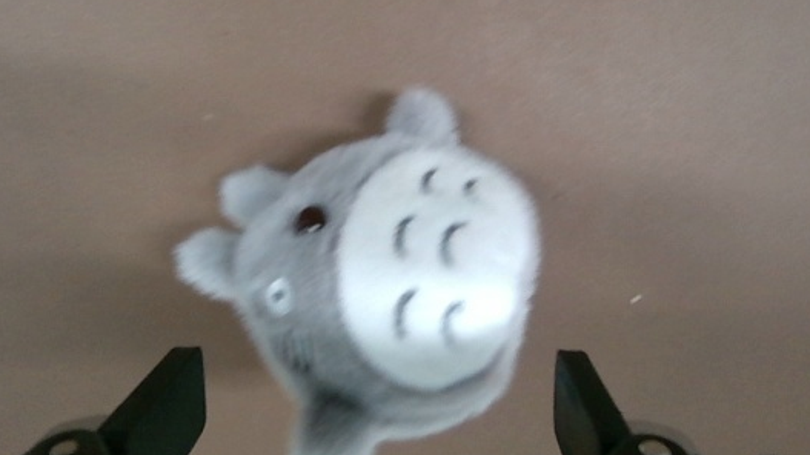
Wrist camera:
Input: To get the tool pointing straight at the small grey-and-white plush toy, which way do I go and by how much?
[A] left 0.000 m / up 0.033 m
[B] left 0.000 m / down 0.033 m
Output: A
